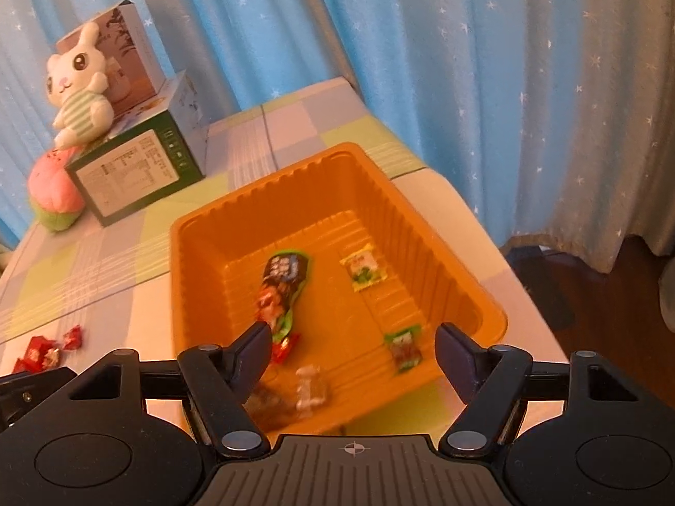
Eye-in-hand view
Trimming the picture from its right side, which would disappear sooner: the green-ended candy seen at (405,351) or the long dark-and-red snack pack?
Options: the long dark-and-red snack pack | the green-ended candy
the green-ended candy
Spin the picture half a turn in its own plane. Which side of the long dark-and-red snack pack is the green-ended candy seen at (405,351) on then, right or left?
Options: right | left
left
